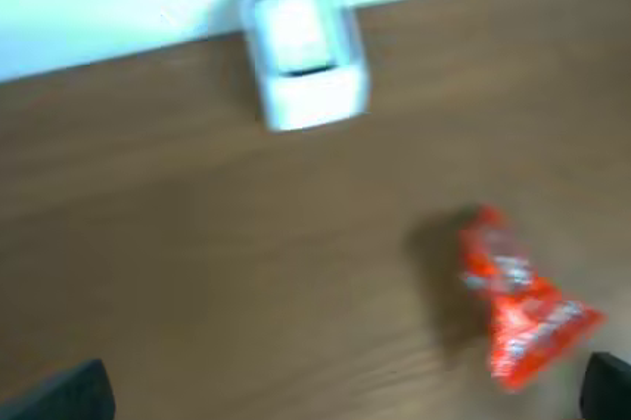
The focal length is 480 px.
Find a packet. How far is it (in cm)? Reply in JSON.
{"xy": [516, 319], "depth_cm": 41.9}
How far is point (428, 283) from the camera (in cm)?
47.6
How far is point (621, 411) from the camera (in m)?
0.081
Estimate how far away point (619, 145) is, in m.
0.554
